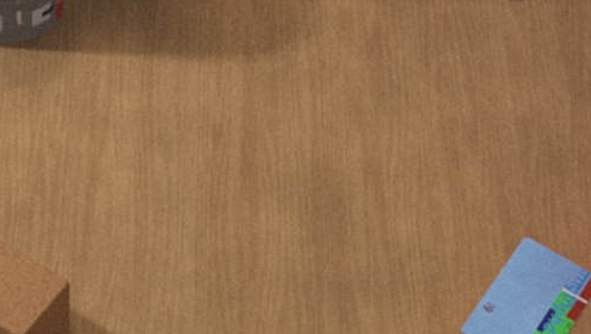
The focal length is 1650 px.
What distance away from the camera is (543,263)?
103.7cm

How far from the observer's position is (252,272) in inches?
39.81

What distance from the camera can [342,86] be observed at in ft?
3.636

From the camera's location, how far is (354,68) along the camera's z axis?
3.671 ft

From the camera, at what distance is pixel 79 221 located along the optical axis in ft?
3.348

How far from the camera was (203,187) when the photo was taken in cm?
104.6

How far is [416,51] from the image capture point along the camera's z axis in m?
1.134
